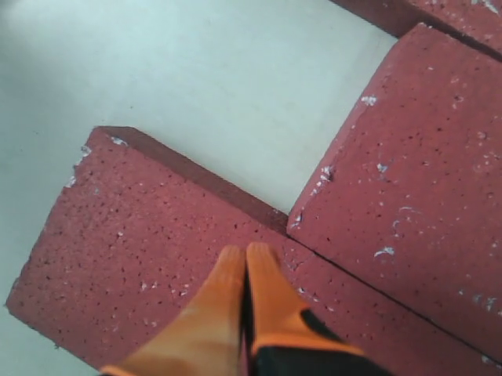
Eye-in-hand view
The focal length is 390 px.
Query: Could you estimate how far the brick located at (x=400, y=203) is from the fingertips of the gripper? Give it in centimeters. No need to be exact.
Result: 10 centimeters
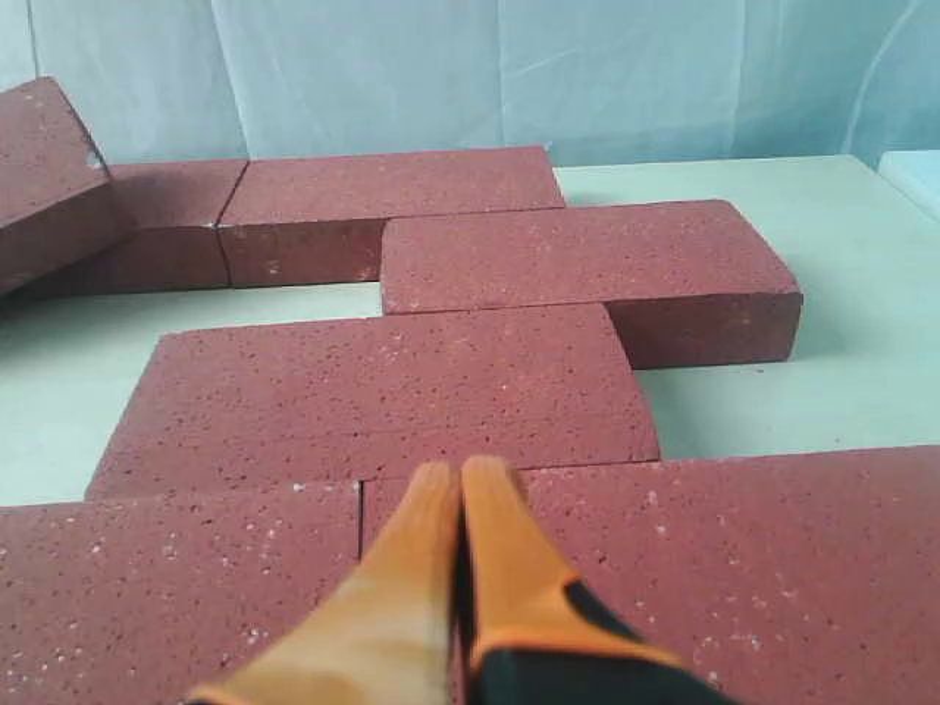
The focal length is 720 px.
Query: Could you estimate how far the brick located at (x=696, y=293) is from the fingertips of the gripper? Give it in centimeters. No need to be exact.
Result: 31 centimeters
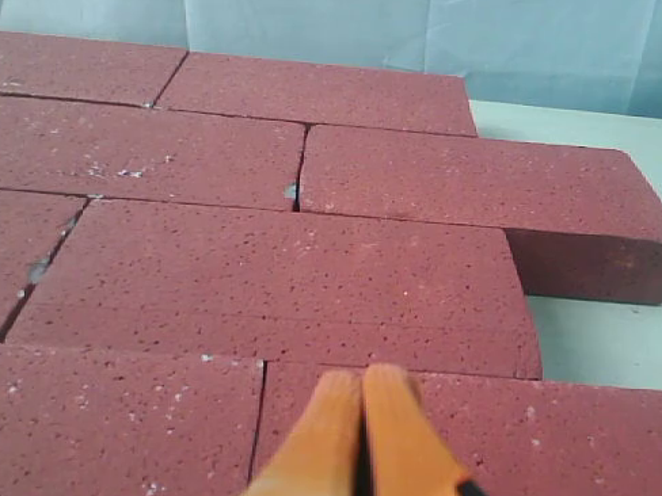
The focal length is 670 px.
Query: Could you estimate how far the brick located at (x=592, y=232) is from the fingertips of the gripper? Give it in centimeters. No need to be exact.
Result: 32 centimeters
